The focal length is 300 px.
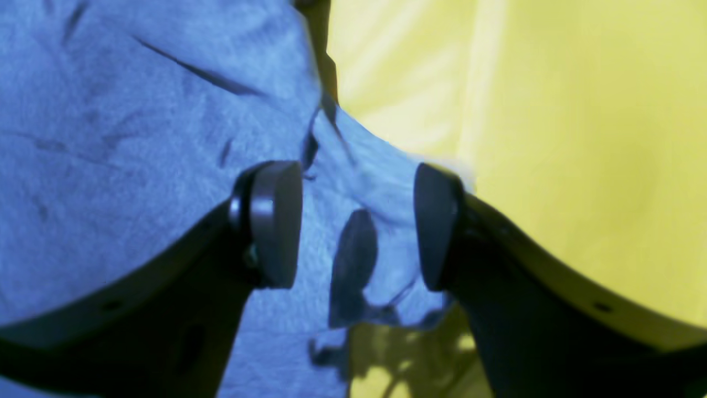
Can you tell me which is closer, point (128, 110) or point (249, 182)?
point (249, 182)

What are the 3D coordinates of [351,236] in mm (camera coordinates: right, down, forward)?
(-3, 27, 224)

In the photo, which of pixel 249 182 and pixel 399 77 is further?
pixel 399 77

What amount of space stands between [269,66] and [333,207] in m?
0.119

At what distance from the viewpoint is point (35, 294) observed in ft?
0.765

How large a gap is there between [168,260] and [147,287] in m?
0.010

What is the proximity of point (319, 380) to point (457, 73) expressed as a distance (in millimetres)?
249

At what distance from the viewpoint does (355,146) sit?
0.229m

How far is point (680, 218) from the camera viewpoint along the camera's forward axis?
0.214 metres

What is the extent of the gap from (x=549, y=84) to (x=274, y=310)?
0.266 metres

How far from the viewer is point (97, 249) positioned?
0.772ft

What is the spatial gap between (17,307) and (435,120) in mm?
357

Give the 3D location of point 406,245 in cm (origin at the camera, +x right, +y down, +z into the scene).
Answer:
(3.8, 3.4, 22.3)

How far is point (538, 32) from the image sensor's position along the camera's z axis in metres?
0.231

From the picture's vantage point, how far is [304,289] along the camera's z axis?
0.220 meters

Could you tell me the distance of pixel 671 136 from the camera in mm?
219

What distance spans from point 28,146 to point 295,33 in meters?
0.241

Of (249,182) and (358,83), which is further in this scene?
(358,83)

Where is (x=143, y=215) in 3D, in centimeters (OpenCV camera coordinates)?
(-16.6, 1.3, 23.7)

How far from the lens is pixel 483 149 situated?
22.6 centimetres

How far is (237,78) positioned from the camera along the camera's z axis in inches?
9.30
